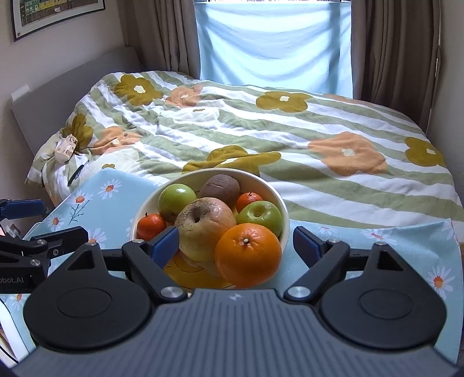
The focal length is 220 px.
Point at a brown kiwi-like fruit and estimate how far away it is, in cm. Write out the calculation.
Position in the image: (220, 185)
Edges: (204, 183), (239, 194)
Span in the image = √((239 - 204)² + (194 - 183)²) = 37 px
Real span ≈ 5.1 cm
Distance = focal length · real span / span in the image = 220 · 5.1 / 37 = 30.3 cm
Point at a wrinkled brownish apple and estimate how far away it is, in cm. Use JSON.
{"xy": [202, 228], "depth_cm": 20.9}
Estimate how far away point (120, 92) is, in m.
1.07
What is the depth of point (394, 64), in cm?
85.8
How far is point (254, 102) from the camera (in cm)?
101.4
